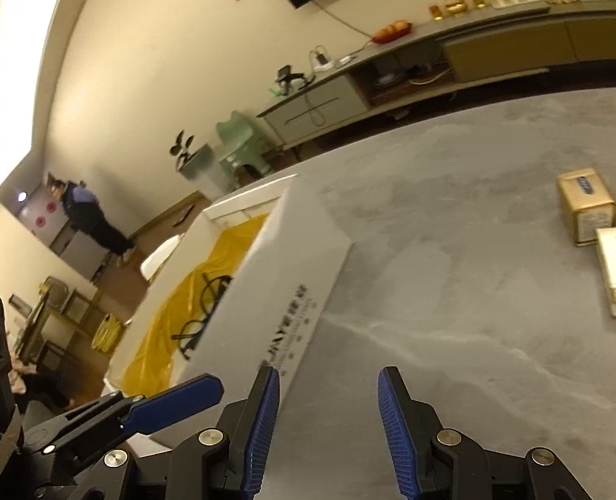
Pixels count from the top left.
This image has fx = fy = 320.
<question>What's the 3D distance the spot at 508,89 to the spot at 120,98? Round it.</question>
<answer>about 308 centimeters</answer>
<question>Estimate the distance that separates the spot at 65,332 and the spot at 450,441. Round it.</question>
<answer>about 507 centimeters</answer>
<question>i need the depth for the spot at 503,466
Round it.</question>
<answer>about 6 centimeters</answer>
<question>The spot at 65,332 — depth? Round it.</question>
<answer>about 357 centimeters</answer>
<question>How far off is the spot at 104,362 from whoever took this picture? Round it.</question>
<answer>about 231 centimeters</answer>
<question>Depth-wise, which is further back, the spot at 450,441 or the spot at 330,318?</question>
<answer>the spot at 330,318</answer>
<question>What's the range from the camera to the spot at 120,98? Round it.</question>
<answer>about 248 centimeters</answer>
